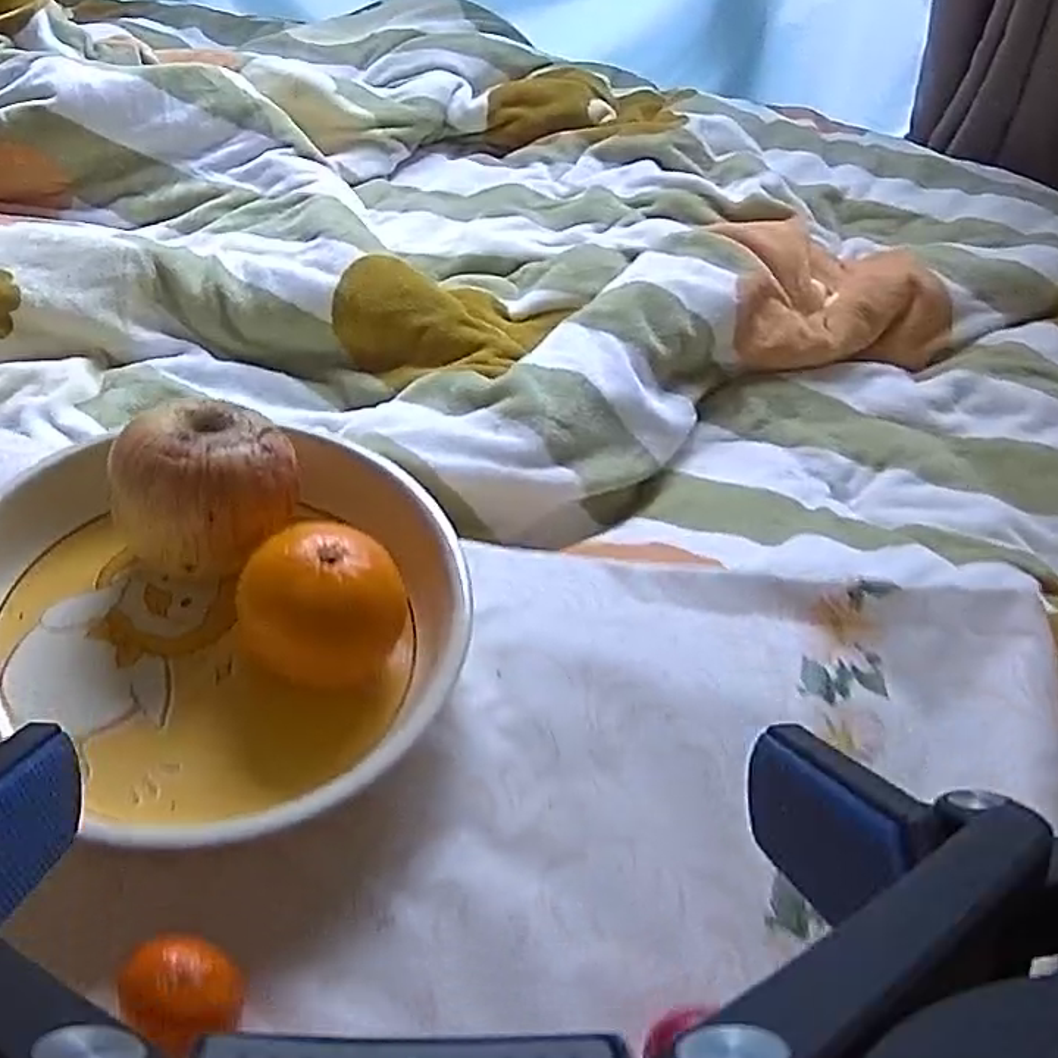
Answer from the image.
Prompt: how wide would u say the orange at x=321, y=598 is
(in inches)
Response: 2.2 inches

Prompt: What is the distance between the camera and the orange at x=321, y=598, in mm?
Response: 352 millimeters

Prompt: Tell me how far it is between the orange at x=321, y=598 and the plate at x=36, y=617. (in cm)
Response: 12.3 centimeters

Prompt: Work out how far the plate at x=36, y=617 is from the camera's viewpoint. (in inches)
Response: 15.7 inches

